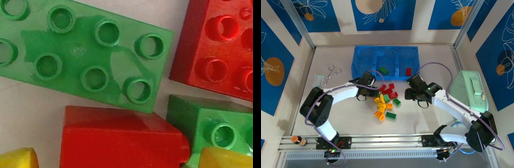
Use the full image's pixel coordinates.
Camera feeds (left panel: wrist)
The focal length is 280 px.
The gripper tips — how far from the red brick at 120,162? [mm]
7 millimetres

